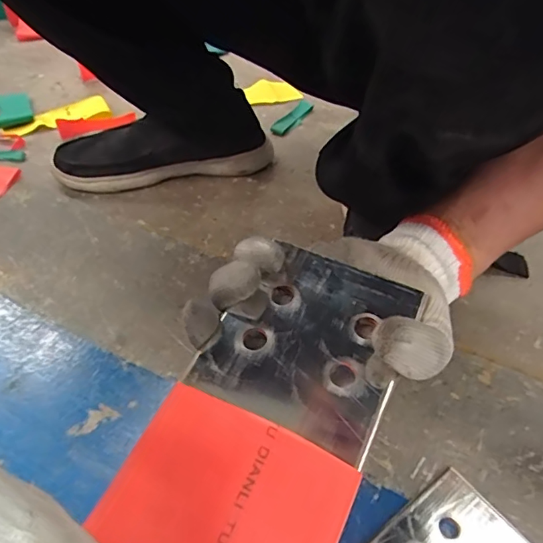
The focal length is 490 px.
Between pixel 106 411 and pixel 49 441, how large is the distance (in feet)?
0.141

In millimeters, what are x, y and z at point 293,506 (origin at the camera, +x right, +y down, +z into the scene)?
(9, 99, 207)

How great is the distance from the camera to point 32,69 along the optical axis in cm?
87.2

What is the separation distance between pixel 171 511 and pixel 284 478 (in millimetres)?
50

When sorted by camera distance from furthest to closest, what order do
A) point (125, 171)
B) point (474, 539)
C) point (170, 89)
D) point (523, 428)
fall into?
1. point (125, 171)
2. point (170, 89)
3. point (523, 428)
4. point (474, 539)

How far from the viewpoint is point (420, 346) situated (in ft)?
0.749

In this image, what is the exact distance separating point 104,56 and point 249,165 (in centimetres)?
20.9

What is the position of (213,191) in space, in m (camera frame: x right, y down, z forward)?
(-0.070, -0.097, 0.592)

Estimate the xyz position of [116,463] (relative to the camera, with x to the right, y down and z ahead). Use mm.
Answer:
(-109, 135, 345)

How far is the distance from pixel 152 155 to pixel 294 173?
0.175 m

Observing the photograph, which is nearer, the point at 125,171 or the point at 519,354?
the point at 519,354

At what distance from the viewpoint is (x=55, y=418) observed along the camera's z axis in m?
0.368

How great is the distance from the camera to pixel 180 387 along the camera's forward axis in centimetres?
24.4

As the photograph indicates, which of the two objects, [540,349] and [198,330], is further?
[540,349]

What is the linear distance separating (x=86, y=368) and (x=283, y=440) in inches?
9.62

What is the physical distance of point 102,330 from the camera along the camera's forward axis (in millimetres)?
434

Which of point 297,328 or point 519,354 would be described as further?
point 519,354

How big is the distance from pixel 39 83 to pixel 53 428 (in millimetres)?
659

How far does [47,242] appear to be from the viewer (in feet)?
1.688

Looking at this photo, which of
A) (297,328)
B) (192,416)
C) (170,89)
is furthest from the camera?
(170,89)

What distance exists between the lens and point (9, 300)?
458 mm

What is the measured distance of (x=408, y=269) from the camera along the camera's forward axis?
0.284 metres

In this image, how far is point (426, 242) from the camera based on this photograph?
306 mm
